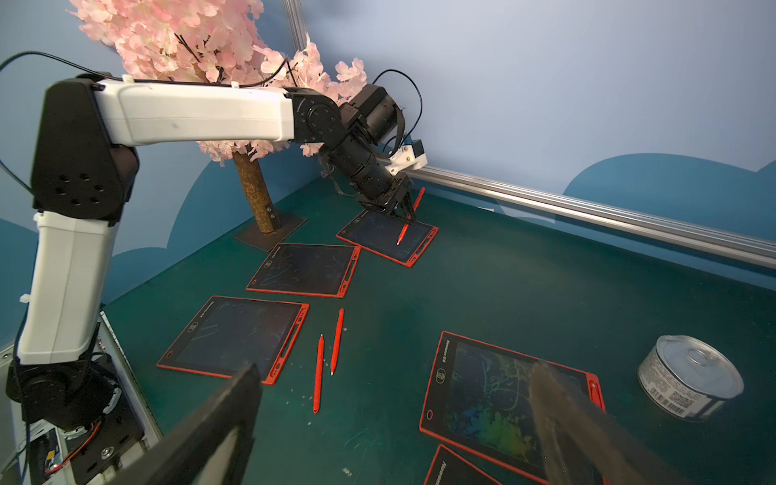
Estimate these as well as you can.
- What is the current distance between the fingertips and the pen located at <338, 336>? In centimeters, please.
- 42.0 centimeters
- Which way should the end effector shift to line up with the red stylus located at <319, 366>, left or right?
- left
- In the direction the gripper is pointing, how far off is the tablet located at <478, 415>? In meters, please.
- 0.164 meters
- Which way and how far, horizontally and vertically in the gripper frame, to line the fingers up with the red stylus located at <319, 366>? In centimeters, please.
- left 11.6 centimeters / down 30.1 centimeters
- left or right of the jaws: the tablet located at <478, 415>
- right
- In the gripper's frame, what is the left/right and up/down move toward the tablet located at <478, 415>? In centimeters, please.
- right 12.1 centimeters / down 29.4 centimeters
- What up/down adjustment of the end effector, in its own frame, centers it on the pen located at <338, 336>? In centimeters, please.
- down 29.0 centimeters
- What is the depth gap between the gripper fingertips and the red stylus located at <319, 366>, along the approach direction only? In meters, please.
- 0.239 meters
